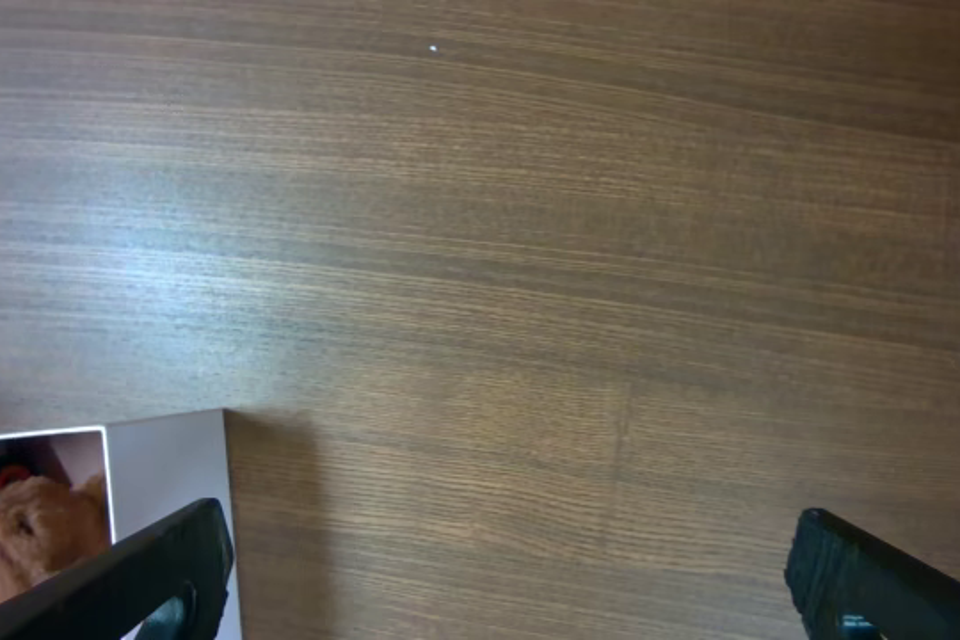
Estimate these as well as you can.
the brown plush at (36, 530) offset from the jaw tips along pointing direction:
11 centimeters
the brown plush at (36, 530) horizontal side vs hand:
Left
